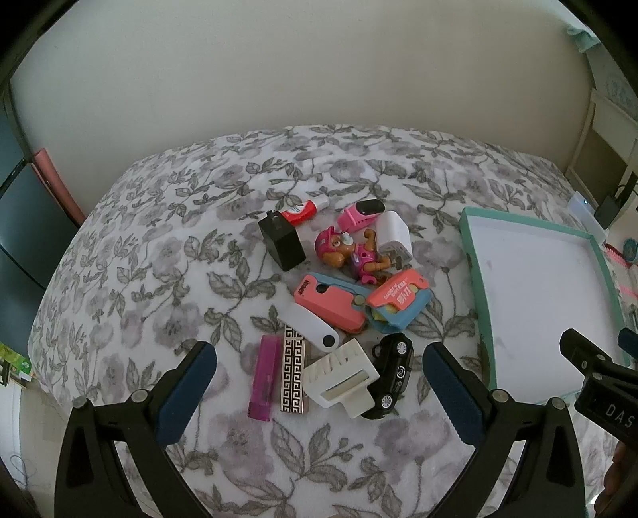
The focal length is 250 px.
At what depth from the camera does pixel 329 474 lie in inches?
6.16

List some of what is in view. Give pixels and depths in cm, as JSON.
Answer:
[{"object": "flowered bedspread", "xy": [167, 247], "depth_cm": 32.5}, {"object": "purple lighter", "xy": [263, 377], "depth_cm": 20.5}, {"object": "patterned bar", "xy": [294, 371], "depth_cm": 19.4}, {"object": "white ribbed clip", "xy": [343, 373], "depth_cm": 16.2}, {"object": "white charger", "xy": [394, 235], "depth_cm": 23.4}, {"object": "black cube", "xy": [281, 241], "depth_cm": 24.1}]

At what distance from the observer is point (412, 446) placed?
0.161m

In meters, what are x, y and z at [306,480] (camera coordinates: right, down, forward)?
(-0.010, 0.176, 0.154)

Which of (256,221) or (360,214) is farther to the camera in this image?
(256,221)

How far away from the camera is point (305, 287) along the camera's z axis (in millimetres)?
235

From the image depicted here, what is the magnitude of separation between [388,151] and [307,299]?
32.4 cm

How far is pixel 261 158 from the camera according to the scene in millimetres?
426

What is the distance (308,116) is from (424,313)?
50.7 cm

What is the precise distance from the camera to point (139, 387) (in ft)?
0.690

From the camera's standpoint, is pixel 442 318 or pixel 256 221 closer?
pixel 442 318

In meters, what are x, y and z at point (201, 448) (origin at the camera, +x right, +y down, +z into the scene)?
(-0.113, 0.169, 0.173)

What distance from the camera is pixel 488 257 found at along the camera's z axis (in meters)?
0.248

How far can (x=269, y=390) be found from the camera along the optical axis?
199 millimetres

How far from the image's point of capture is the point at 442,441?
157mm

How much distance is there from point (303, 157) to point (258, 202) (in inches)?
5.33

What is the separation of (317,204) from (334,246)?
89mm

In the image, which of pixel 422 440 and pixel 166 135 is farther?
pixel 166 135
